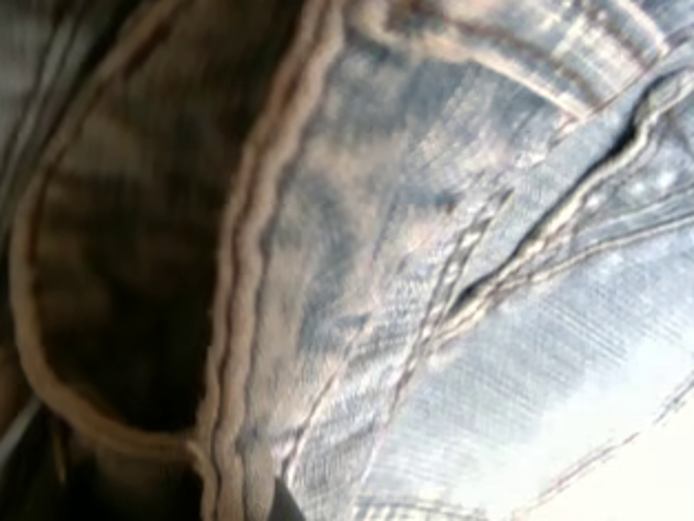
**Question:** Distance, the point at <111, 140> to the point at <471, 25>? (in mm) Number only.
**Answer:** 70

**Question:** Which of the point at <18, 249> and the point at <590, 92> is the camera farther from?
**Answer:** point at <590, 92>

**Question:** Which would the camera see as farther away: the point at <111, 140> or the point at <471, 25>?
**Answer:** point at <471, 25>

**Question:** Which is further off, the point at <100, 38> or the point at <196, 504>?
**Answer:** point at <100, 38>

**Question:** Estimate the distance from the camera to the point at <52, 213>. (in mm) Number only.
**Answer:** 114

